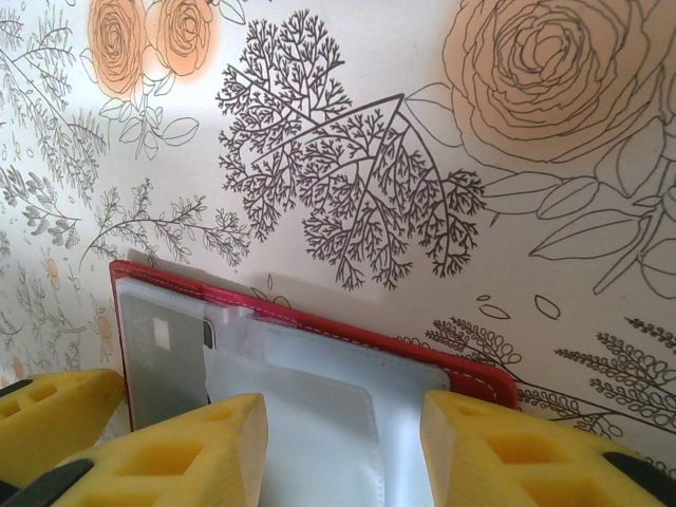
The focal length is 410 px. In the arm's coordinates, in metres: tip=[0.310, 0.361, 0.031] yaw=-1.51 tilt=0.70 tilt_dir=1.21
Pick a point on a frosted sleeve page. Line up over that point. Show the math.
Frosted sleeve page: at (338, 391)
Where the gripper would land: (370, 392)
Gap right in the picture ≈ -0.009 m
Gap up in the picture ≈ -0.001 m
Picture right, in the arm's axes = (cos(yaw), sin(yaw)) = (cos(-1.51), sin(-1.51)) = (0.061, -0.998)
Picture up, in the arm's axes = (-sin(yaw), cos(yaw)) = (0.998, 0.061)
Move = gap right × picture right + gap up × picture up = -0.009 × (0.061, -0.998) + (-0.001) × (0.998, 0.061) = (-0.002, 0.009) m
New position = tip + move = (0.310, 0.361) + (-0.002, 0.009) = (0.308, 0.370) m
Distance to move = √((-0.002)² + 0.009²) = 0.009 m
Lined up before the move (within 0.02 m)? 0.009 < 0.02, so yes
